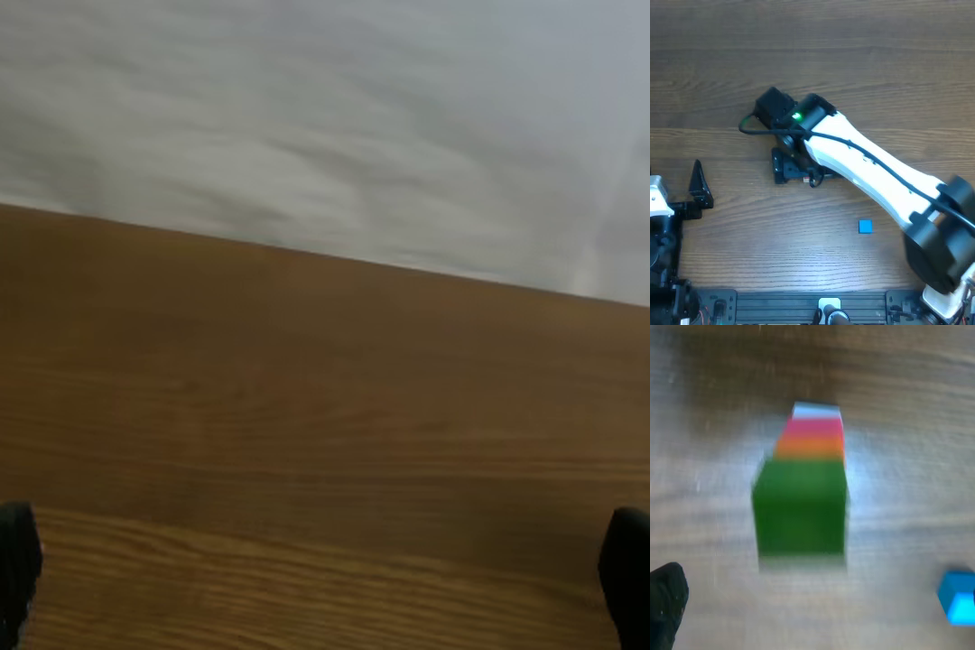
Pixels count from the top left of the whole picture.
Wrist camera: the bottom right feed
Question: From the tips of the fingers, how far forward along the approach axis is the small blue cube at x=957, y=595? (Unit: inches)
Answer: Still 3.1 inches.

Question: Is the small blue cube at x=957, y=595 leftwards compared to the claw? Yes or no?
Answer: No.

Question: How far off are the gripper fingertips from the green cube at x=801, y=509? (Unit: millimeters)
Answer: Distance is 32 millimeters.

